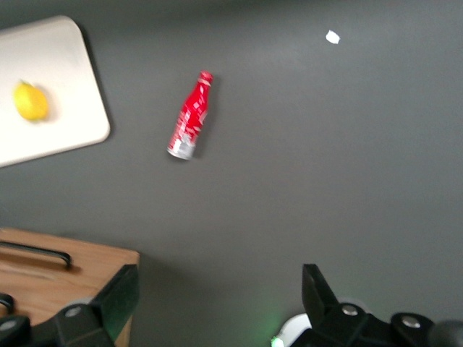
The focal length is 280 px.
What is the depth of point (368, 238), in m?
0.677
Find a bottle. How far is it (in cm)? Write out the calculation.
Pixel: (193, 112)
Endpoints: (178, 157), (207, 71)
Size in the image = sqrt((207 - 178)^2 + (157 - 71)^2) = 91 px
Real size ≈ 19.3 cm
Distance = focal length * real size / size in the image = 280 * 19.3 / 91 = 59.4 cm
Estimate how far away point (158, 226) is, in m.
0.671
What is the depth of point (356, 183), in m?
0.657
